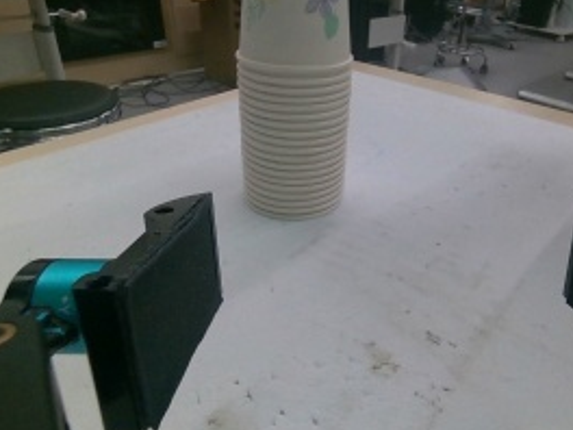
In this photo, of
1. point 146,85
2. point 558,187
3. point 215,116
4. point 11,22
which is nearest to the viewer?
point 558,187

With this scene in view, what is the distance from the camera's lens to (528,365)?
0.684 feet

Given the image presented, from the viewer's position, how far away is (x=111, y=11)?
8.291 feet

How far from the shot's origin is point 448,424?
0.186 m

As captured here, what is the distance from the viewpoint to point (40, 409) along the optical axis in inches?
2.08

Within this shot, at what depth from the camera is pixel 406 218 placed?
1.055ft

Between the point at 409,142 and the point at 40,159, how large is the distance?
313 mm

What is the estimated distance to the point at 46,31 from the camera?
1739 mm

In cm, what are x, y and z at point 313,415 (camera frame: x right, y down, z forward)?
(1.2, 8.3, 19.3)

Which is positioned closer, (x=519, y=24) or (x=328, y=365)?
(x=328, y=365)

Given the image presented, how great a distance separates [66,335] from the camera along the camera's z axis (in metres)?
0.078

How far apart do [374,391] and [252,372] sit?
0.055 metres

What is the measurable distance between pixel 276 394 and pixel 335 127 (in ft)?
0.545

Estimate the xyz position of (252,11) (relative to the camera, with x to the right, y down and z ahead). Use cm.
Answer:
(-1.8, -11.4, 26.9)

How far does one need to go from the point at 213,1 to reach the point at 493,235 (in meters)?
2.502

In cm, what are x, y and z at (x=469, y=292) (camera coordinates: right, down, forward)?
(10.3, 4.3, 25.4)

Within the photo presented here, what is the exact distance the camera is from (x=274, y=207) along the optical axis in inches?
12.54

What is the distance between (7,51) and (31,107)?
32.37 inches

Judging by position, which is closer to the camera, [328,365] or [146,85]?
[328,365]

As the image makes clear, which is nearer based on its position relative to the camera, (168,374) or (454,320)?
(168,374)

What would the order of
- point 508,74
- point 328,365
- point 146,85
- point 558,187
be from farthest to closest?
point 508,74, point 146,85, point 558,187, point 328,365

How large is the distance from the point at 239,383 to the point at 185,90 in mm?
2529

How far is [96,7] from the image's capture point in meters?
2.474
